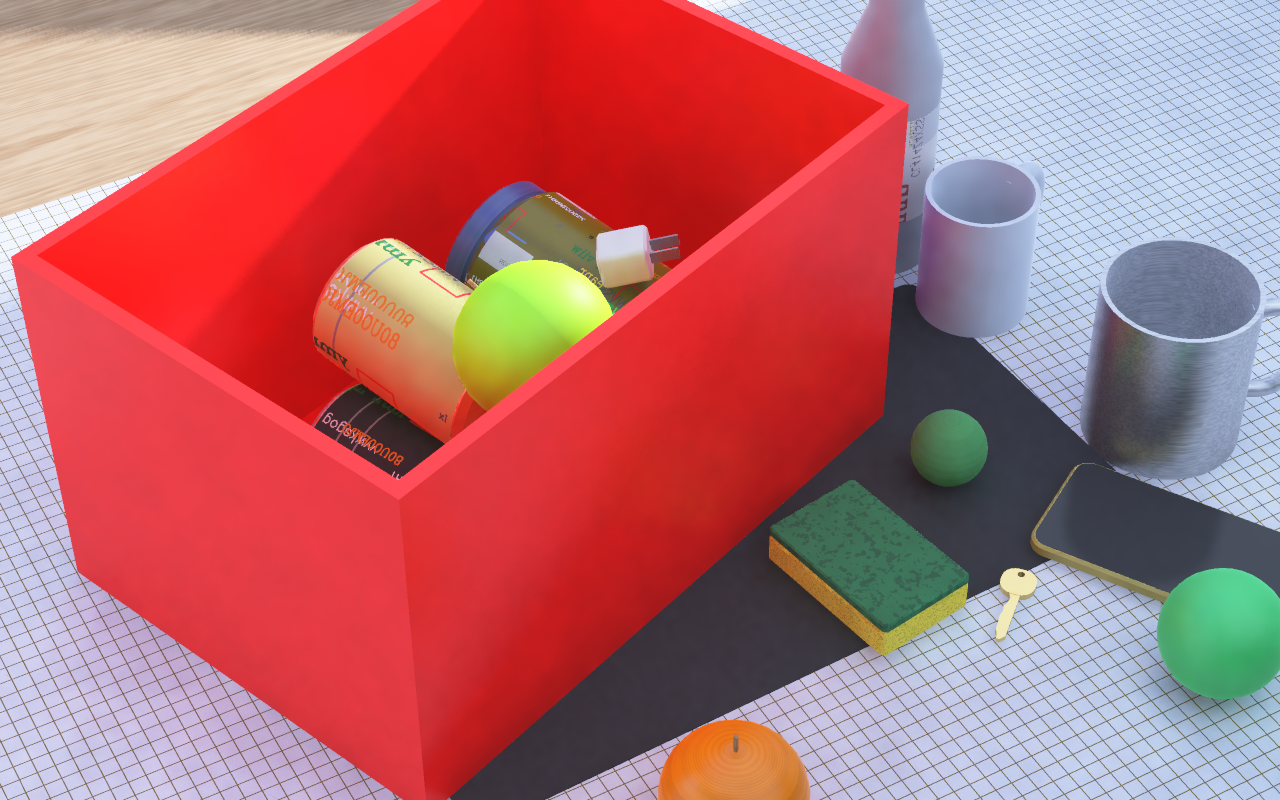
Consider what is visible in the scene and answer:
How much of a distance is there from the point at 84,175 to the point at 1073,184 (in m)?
1.368

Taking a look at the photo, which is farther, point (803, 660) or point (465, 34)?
point (465, 34)

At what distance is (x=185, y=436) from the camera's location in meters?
1.253

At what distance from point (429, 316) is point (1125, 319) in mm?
375

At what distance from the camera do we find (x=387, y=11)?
9.704 feet

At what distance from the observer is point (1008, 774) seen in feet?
4.328

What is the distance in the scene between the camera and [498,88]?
4.968 ft

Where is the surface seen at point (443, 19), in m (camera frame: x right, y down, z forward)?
(-0.108, -0.209, 1.445)

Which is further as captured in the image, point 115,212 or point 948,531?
point 948,531

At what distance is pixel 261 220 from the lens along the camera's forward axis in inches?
55.05

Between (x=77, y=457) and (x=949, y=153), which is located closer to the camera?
(x=77, y=457)

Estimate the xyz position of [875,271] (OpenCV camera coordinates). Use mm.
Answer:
(127, -69, 1422)

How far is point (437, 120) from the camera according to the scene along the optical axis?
1482 millimetres

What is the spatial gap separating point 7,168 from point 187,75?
0.770 ft

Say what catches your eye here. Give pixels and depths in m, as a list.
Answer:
- can (398, 333): 1.353 m
- ball (1221, 633): 1.312 m

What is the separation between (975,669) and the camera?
4.498 feet

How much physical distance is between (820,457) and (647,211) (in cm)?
18.6

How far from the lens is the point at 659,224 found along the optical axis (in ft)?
5.058
